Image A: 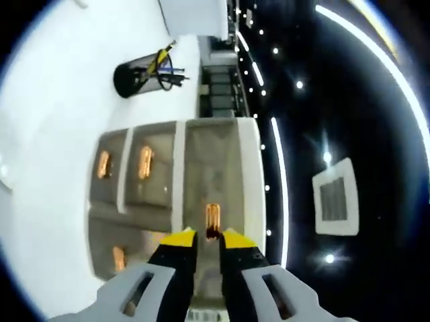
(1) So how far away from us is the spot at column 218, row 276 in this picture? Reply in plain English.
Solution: I'd estimate 0.108 metres.
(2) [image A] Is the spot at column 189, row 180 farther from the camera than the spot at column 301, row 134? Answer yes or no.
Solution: No
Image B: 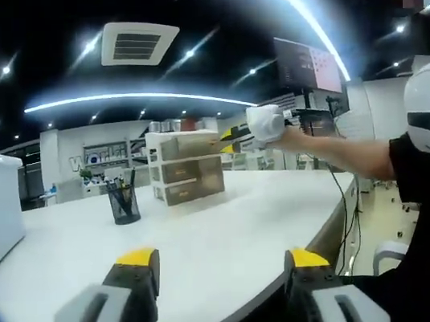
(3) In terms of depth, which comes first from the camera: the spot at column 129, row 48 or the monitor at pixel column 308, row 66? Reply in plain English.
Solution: the monitor at pixel column 308, row 66
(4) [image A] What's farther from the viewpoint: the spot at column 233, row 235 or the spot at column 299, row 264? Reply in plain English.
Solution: The farther one is the spot at column 299, row 264.
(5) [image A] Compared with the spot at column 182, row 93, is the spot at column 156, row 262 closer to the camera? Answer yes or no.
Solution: Yes
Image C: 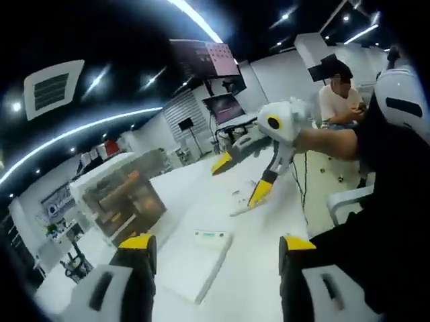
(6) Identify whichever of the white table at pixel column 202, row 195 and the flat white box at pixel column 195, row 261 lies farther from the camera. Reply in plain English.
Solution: The white table sits farther back.
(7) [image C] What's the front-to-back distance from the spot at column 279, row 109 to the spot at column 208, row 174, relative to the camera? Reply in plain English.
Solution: The gap is 0.435 metres.
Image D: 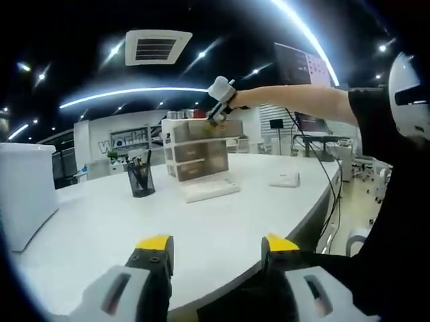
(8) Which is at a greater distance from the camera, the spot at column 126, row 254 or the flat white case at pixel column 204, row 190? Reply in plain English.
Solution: That's the flat white case at pixel column 204, row 190.
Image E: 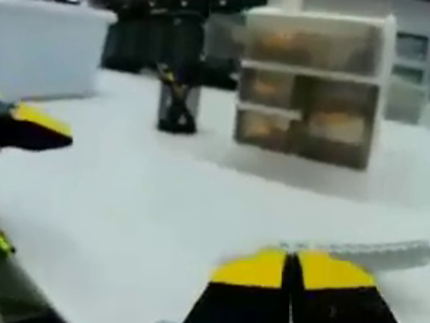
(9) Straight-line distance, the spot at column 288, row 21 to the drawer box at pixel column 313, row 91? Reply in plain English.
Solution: 0.127 metres
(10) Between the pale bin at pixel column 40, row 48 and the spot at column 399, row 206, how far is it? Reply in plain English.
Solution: Just about 0.823 metres.
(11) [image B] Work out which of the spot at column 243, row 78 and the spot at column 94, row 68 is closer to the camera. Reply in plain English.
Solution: Pretty sure it's the spot at column 94, row 68.
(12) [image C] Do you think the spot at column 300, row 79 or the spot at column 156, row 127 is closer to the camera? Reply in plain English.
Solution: The spot at column 300, row 79 is in front.
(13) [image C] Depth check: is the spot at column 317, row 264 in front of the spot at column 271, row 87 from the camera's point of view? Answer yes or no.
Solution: Yes
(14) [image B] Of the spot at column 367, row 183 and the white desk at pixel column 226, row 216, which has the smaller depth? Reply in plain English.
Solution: the white desk at pixel column 226, row 216
